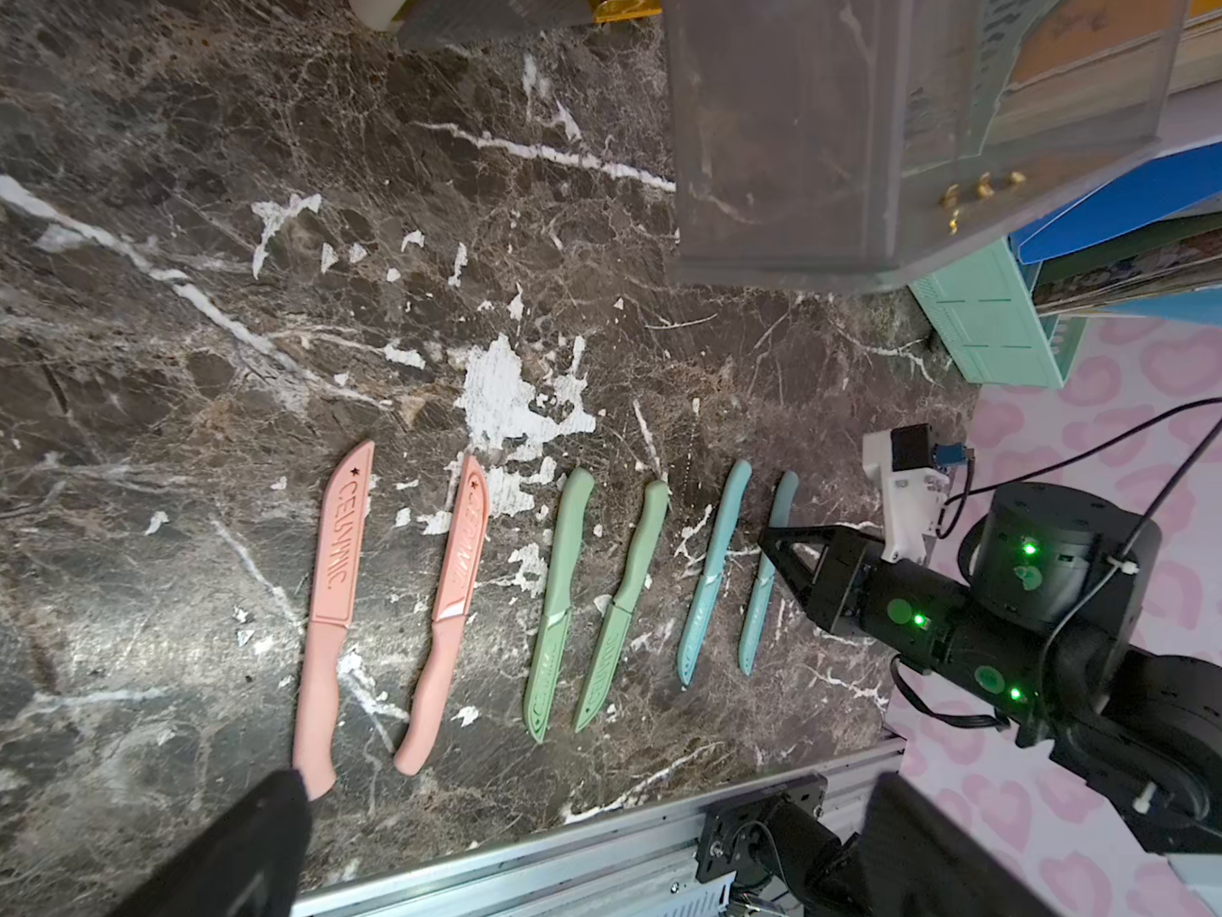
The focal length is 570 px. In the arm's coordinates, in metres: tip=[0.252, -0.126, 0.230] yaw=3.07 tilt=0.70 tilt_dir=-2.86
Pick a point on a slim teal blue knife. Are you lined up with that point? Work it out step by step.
Slim teal blue knife: at (790, 480)
Spot straight below the gripper: (291, 504)
Error right in the image: about 0.376 m
Error up in the image: about -0.045 m (as if seen from straight overhead; perspective puts the point's pixel above the landing spot)
Image right, in the arm's axes = (cos(yaw), sin(yaw)) = (cos(3.07), sin(3.07)) = (-0.997, 0.072)
Image up, in the arm's axes = (-sin(yaw), cos(yaw)) = (-0.072, -0.997)
Move = error right * image right + error up * image up = 0.376 * (-0.997, 0.072) + (-0.045) * (-0.072, -0.997) = (-0.372, 0.072) m
Goal = tip + move = (0.252, -0.126) + (-0.372, 0.072) = (-0.120, -0.054) m
Distance to move = sqrt((-0.372)^2 + 0.072^2) = 0.379 m
Lined up (within 0.02 m)? 0.379 >= 0.02, so no
